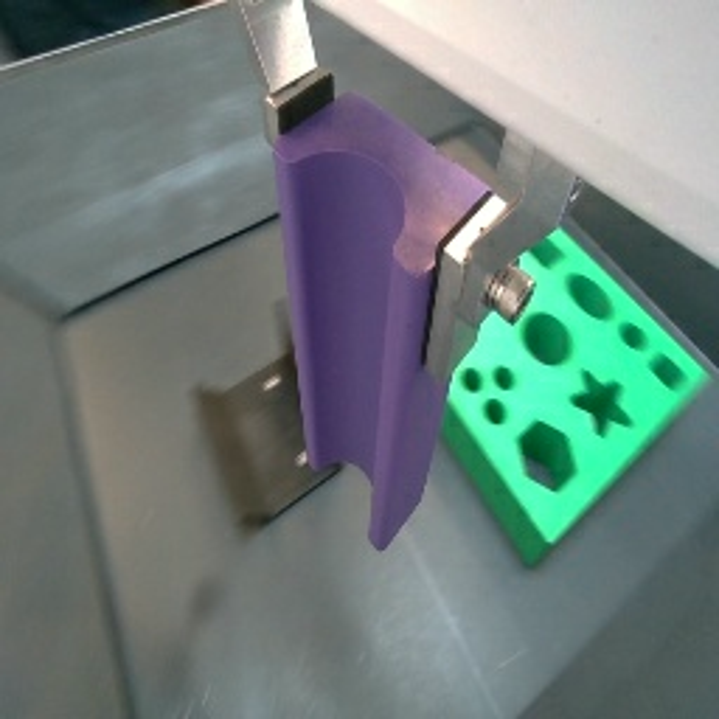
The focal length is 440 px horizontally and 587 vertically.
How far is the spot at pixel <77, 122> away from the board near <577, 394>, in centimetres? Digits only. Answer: 59.5
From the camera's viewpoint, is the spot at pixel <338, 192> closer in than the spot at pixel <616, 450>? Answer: Yep
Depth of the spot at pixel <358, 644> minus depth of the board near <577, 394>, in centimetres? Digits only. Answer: -5.6
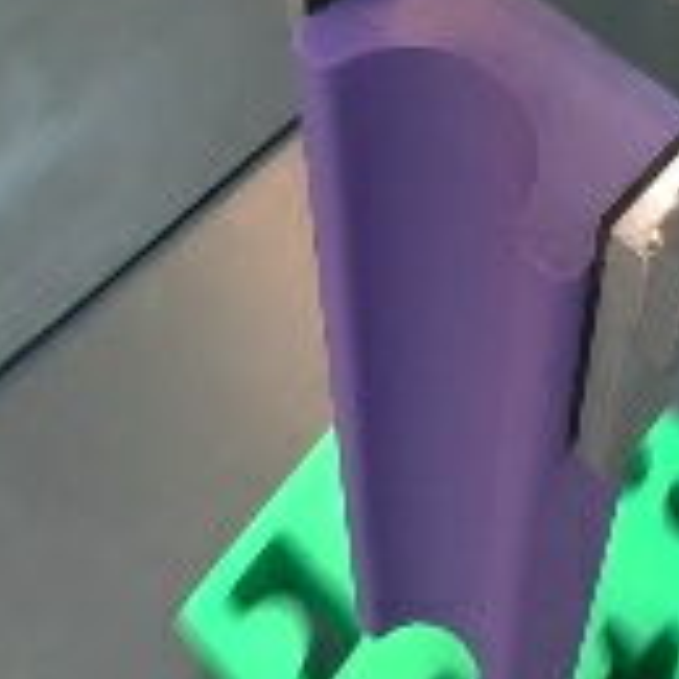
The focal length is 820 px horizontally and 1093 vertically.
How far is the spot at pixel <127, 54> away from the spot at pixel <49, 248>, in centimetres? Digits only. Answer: 11.2
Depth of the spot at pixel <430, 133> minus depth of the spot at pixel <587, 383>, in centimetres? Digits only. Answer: 2.4
